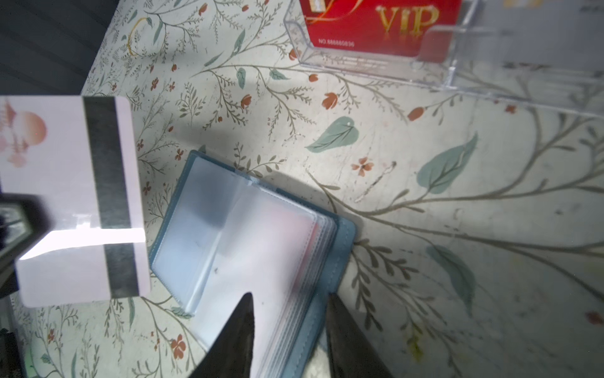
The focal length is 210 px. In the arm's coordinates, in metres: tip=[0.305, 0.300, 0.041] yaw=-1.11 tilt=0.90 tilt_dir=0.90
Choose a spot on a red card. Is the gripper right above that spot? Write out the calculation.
Red card: pixel (382, 26)
Going straight down, the gripper lands at: (307, 298)
Gap right in the picture ≈ 0.056 m
Gap up in the picture ≈ 0.129 m
Picture right, in the arm's axes = (cos(yaw), sin(yaw)) = (cos(-1.11), sin(-1.11)) = (0.445, -0.896)
Picture up, in the arm's axes = (-sin(yaw), cos(yaw)) = (0.896, 0.445)
Move = gap right * picture right + gap up * picture up = 0.056 * (0.445, -0.896) + 0.129 * (0.896, 0.445) = (0.141, 0.007) m
Goal = tip + move = (0.305, 0.300) + (0.141, 0.007) = (0.446, 0.307) m
Distance to move = sqrt(0.141^2 + 0.007^2) = 0.141 m
Lined up (within 0.02 m)? 0.141 >= 0.02, so no
